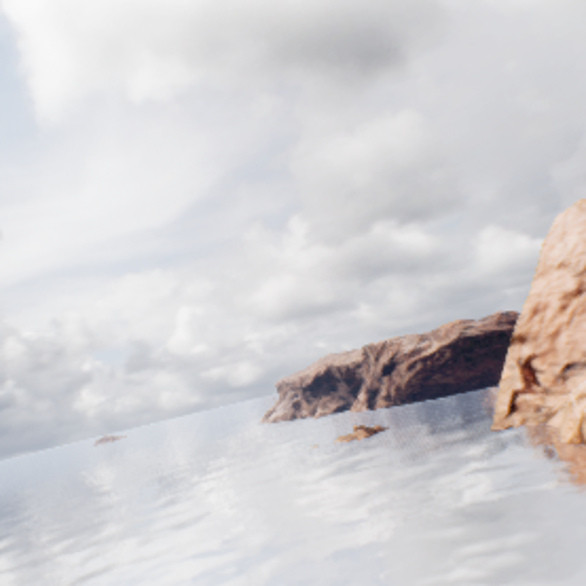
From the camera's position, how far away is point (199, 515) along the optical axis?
76.6m

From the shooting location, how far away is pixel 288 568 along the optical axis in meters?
48.0

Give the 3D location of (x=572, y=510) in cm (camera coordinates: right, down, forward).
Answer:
(1865, 1511, 4759)

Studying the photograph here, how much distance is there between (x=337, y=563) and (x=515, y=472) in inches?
929

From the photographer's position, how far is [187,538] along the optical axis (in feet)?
215

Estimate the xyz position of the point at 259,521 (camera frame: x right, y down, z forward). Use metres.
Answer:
(-3.71, 22.98, 65.98)

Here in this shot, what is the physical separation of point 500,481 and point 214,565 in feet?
85.7

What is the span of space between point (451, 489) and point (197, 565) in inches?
933

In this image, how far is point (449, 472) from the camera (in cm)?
6923

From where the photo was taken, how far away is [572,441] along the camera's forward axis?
70.3 metres

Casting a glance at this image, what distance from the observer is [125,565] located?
5941 cm

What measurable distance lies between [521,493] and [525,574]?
18.0 metres

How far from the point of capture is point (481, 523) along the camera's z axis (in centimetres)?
4911

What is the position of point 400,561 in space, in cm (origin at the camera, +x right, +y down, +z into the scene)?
(678, 1779, 4430)

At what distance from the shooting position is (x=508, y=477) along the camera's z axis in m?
61.8

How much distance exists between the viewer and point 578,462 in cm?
6174
